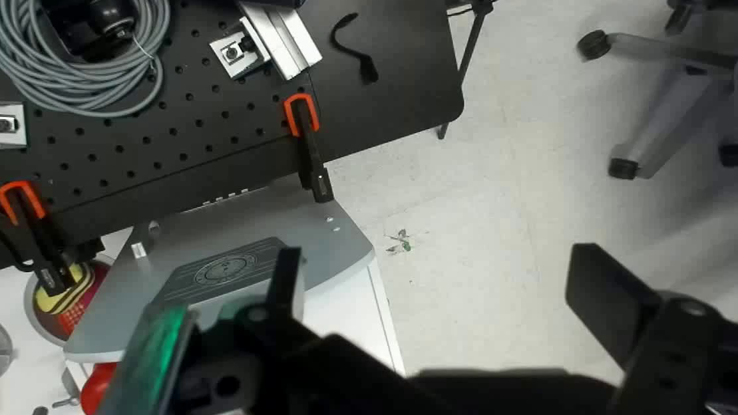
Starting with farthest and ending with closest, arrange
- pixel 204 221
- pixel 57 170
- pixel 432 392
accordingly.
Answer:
pixel 204 221
pixel 57 170
pixel 432 392

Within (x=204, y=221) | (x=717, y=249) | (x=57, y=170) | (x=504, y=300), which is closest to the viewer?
(x=57, y=170)

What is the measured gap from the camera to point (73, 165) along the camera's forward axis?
437 mm

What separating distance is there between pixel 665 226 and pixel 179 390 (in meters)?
1.772

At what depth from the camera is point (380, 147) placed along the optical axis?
128.5 cm

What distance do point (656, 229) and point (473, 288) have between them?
0.622 meters

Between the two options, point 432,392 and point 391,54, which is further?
point 391,54

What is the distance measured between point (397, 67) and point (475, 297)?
111.6cm

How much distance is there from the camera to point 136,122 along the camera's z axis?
44.1cm

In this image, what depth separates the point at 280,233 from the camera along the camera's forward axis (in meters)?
0.475

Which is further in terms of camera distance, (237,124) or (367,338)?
(237,124)

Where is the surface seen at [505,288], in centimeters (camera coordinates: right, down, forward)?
(41.4, 24.7, 150.0)

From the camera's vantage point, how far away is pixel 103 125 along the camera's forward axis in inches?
17.14

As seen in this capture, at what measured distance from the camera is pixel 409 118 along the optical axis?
50.6cm

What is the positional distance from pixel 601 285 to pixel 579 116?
139.1 centimetres

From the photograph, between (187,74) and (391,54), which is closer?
(187,74)

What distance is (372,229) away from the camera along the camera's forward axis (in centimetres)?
133.9

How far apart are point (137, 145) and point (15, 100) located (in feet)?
0.339

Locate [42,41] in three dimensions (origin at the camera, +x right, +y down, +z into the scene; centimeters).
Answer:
(-26.5, -13.5, 38.8)

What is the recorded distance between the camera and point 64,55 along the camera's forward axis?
0.406 metres

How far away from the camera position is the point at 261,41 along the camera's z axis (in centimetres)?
41.2

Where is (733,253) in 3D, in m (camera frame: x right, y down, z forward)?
(1.215, 0.155, 1.679)

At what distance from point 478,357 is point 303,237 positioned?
125.6cm
